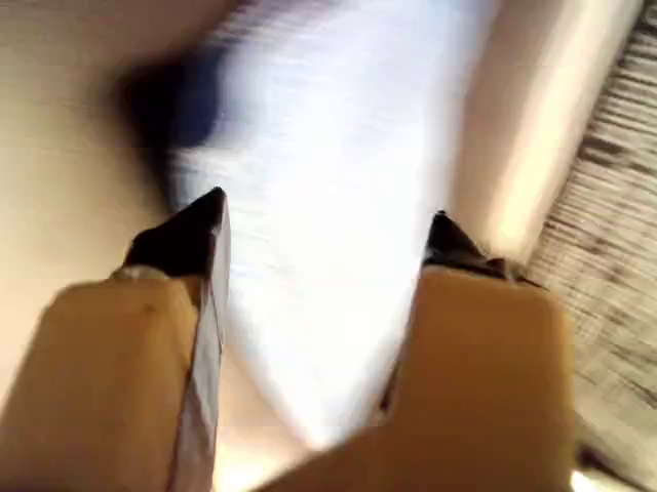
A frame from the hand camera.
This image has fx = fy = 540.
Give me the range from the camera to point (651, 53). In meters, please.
0.508
